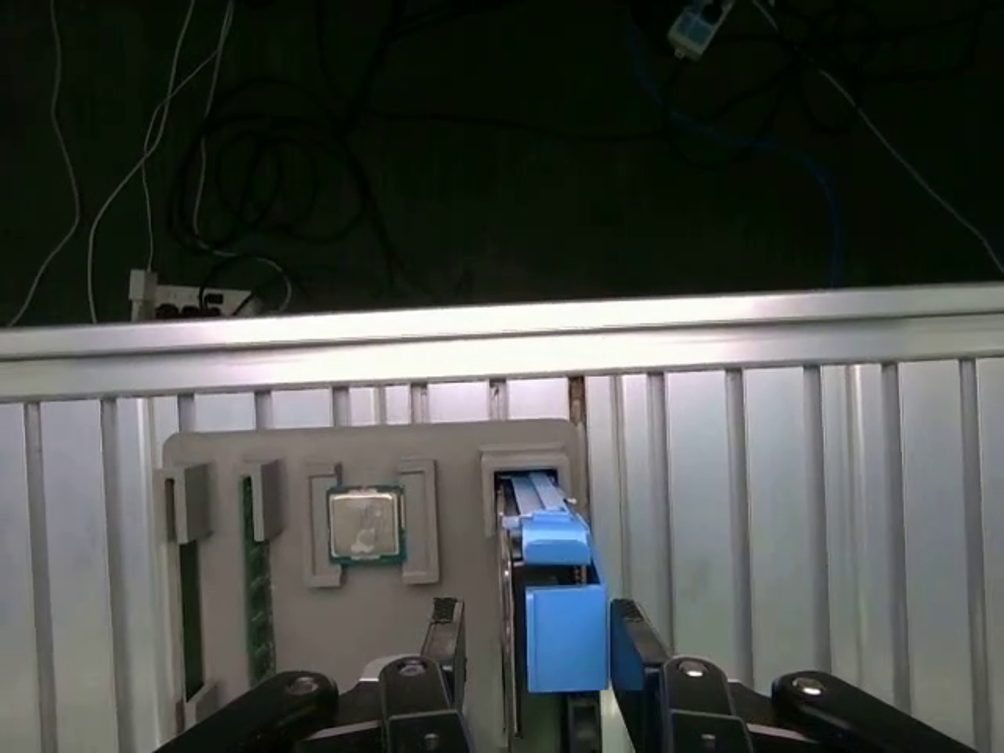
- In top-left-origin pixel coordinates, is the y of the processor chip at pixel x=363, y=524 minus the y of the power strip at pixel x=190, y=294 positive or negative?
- Positive.
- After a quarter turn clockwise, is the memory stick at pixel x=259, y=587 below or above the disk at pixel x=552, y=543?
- Above.
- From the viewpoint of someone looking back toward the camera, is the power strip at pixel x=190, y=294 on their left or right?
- Right.
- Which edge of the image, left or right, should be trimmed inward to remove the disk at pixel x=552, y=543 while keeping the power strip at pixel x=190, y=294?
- Right.
